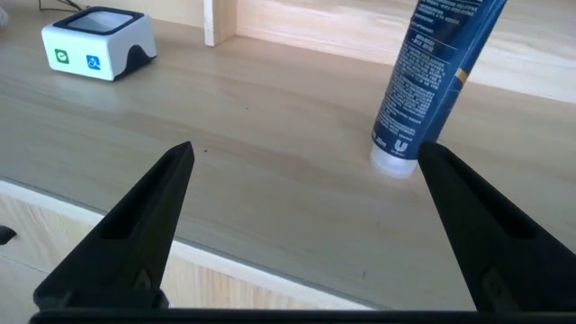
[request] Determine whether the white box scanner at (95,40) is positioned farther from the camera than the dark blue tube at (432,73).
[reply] Yes
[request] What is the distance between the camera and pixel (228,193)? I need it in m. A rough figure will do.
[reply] Approx. 0.24 m
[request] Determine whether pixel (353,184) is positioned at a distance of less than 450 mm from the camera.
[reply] Yes
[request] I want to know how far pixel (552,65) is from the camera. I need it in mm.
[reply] Approx. 466 mm
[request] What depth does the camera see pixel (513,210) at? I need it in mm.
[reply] Approx. 82 mm
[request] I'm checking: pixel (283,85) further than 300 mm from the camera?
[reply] Yes
